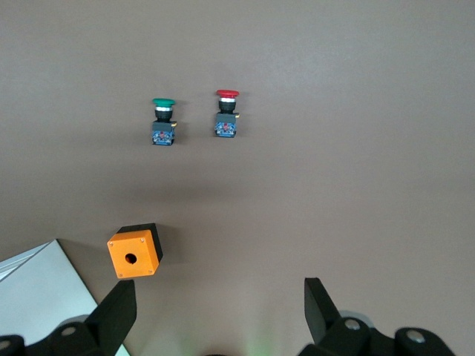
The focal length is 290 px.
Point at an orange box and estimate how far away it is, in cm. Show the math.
Position in the image: (136, 252)
Edges: (132, 225), (138, 276)
Span in the image = sqrt((138 - 132)^2 + (276 - 225)^2) = 51 px
Physical span: about 9.7 cm
Depth = focal length * physical span / span in the image = 290 * 9.7 / 51 = 55.2 cm
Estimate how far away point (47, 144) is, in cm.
53.1
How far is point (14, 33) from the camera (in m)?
0.479
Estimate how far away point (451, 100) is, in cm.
49.5
